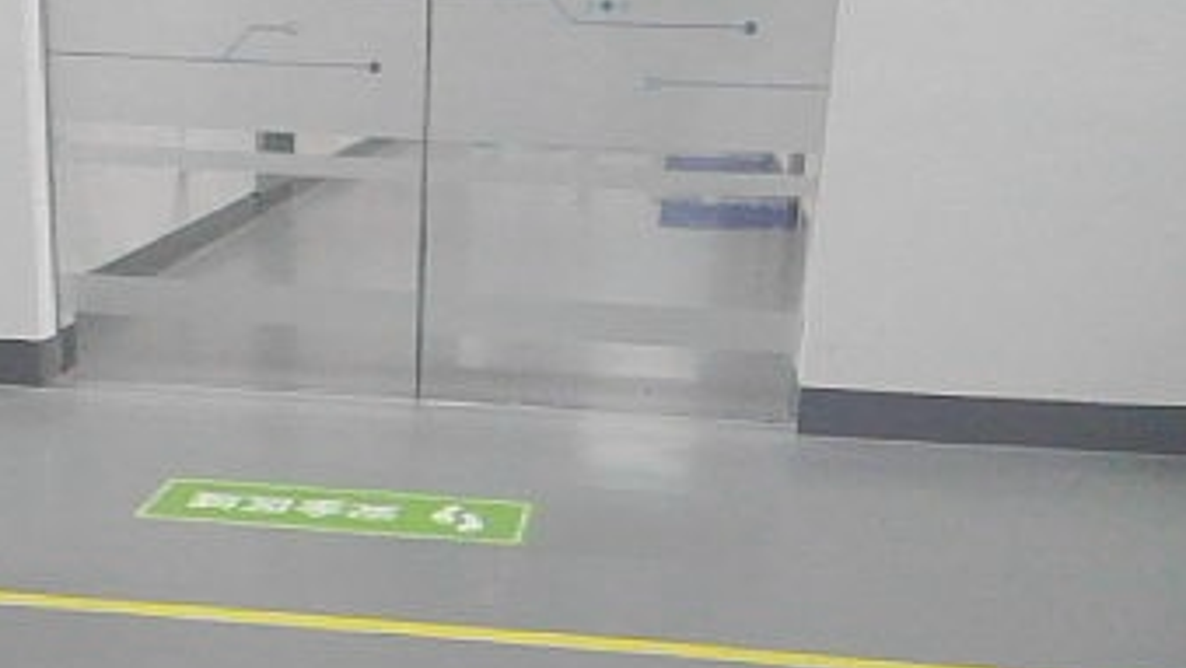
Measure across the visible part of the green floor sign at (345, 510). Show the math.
Actual size ~ 74.1 cm
Edges: (153, 497), (526, 523)
Apparent size = sqrt((526 - 153)**2 + (523 - 497)**2) = 374 px
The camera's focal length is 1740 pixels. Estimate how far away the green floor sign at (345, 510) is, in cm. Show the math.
Depth = focal length * actual size / apparent size = 1740 * 74.1 / 374 = 344.7 cm
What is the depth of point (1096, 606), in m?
2.973
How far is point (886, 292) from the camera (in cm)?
391.6
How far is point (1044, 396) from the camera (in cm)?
392.6
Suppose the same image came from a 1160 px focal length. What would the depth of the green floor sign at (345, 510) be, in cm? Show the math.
Depth = focal length * actual size / apparent size = 1160 * 74.1 / 374 = 229.8 cm
